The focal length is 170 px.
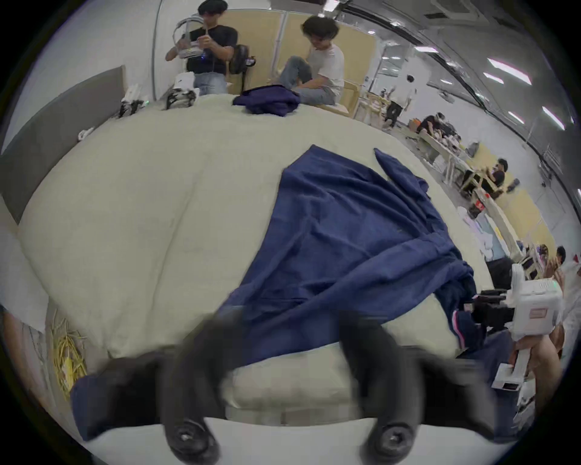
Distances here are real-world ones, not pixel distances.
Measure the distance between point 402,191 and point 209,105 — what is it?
84.3 cm

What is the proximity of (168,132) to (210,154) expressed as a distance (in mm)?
245

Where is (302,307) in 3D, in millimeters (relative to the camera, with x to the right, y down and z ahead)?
(13, 78, 169)

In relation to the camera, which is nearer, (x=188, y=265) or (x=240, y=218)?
(x=188, y=265)

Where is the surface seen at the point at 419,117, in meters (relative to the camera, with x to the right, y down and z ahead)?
(5.509, -4.978, 4.840)

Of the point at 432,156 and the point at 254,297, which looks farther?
the point at 432,156

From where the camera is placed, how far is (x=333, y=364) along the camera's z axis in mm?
147

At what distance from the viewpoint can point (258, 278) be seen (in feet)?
0.597

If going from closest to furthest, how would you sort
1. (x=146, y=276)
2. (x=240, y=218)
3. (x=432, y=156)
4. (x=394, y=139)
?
(x=146, y=276)
(x=240, y=218)
(x=394, y=139)
(x=432, y=156)

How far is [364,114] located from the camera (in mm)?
2564

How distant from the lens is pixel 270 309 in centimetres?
16.7

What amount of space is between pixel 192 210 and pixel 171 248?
0.070 metres

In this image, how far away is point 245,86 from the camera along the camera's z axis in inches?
53.16

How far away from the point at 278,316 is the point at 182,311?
4.20 inches

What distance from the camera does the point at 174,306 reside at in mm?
153

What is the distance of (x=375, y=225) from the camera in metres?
0.277

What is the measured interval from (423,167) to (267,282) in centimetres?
93.1

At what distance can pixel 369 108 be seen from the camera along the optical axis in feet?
7.801

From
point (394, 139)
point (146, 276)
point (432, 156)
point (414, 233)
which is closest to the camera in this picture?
point (146, 276)

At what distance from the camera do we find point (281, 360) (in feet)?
0.472

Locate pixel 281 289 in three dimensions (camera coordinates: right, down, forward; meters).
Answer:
(-0.010, 0.063, 0.185)

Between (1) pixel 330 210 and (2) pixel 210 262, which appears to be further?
(1) pixel 330 210
